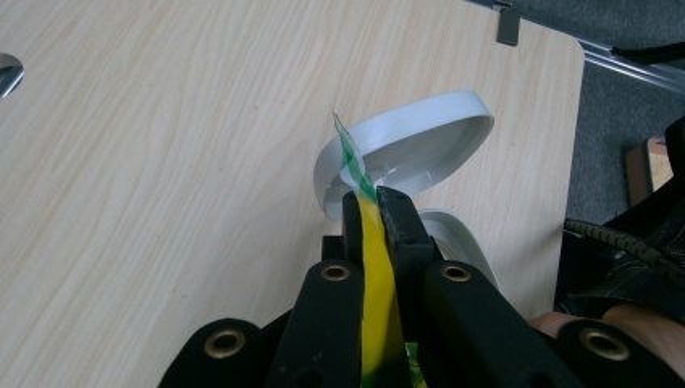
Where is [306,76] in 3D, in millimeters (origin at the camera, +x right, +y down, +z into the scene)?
(-34, -110, 330)

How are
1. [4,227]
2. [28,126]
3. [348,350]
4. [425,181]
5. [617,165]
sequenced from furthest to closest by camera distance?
[617,165]
[28,126]
[4,227]
[425,181]
[348,350]

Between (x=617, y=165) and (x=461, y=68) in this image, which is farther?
(x=617, y=165)

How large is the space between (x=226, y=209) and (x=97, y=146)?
0.409 feet

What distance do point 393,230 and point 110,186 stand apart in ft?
0.929

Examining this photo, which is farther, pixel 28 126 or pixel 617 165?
pixel 617 165

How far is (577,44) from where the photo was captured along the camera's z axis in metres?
0.367

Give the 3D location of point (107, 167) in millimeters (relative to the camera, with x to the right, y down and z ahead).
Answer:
(-195, -22, 289)

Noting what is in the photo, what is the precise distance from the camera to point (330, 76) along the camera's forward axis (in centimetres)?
33.2

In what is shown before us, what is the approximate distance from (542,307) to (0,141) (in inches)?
18.31

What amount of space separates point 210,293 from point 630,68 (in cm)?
151.4

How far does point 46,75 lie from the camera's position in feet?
1.019

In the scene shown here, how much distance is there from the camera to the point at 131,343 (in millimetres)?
251

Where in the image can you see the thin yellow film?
[372,267]

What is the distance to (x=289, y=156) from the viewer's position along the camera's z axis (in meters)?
0.304

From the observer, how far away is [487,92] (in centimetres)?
34.0

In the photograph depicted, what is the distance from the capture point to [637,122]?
1.139 m

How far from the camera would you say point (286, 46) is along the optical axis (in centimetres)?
33.9
